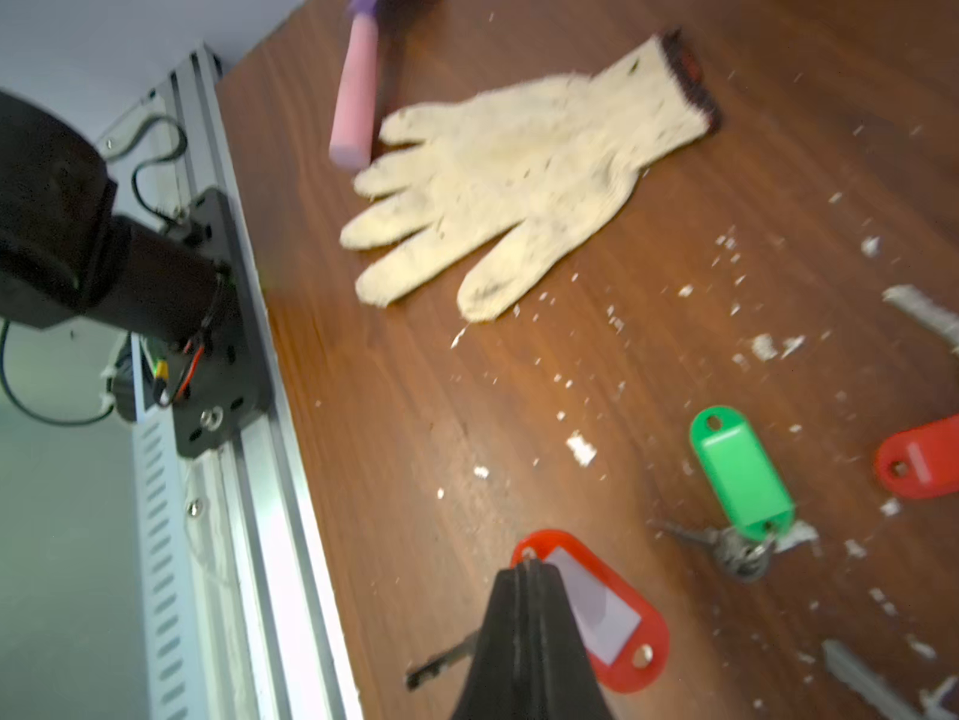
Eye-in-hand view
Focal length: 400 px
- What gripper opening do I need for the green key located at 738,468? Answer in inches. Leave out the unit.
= 0.9
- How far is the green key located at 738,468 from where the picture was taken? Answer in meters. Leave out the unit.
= 0.159
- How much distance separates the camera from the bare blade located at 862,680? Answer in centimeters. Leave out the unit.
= 13.2
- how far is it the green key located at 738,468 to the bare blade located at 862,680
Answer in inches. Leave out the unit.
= 2.7
